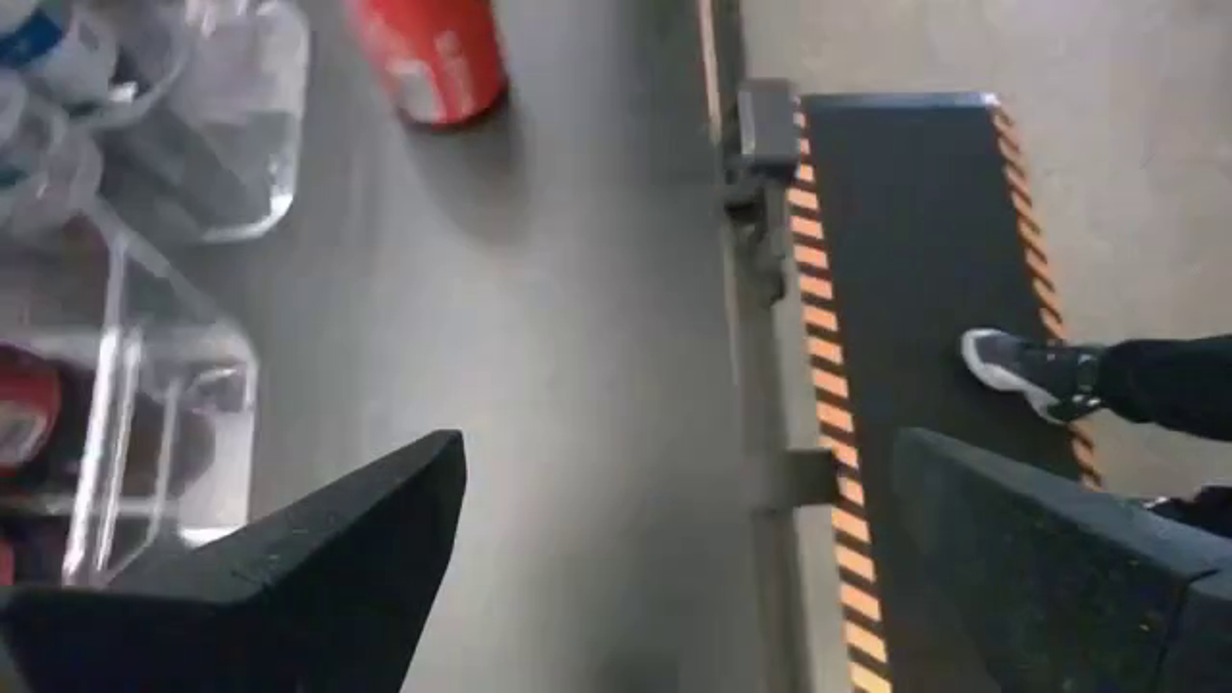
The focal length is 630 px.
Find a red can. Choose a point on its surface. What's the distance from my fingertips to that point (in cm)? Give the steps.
Where the fingertips would meet: at (679, 462), depth ≈ 11.0 cm
Red can: at (430, 37), depth ≈ 27.6 cm
Ahead = object depth - fingertip depth = 27.6 - 11.0 = 16.6 cm
Right of the fingertips ≈ -9.5 cm
Down from the fingertips ≈ -16.0 cm
Total distance = sqrt(ahead^2 + right^2 + down^2) = sqrt(16.6^2 + (-9.5)^2 + (-16.0)^2) = 24.9 cm
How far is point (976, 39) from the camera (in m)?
1.375
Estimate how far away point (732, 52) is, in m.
0.349
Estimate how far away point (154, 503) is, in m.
0.274
